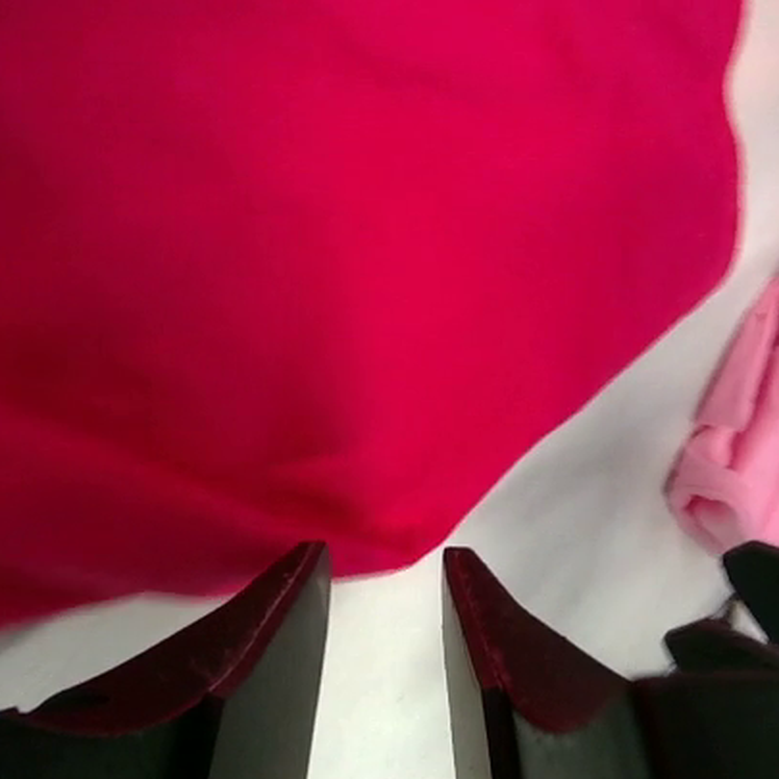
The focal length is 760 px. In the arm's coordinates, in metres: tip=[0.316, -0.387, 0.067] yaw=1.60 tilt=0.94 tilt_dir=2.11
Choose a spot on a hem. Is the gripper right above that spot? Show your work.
Hem: at (418, 547)
Where the gripper would land: (280, 507)
Offset right in the image ≈ 0.033 m
Offset up in the image ≈ -0.022 m
Image right, in the arm's axes = (cos(yaw), sin(yaw)) = (cos(1.60), sin(1.60)) = (-0.029, 1.000)
Image up, in the arm's axes = (-sin(yaw), cos(yaw)) = (-1.000, -0.029)
Move = offset right × image right + offset up × image up = 0.033 × (-0.029, 1.000) + (-0.022) × (-1.000, -0.029) = (0.021, 0.034) m
New position = tip + move = (0.316, -0.387) + (0.021, 0.034) = (0.337, -0.353) m
Distance to move = √(0.021² + 0.034²) = 0.040 m
Lined up (within 0.02 m)? 0.040 ≥ 0.02, so no
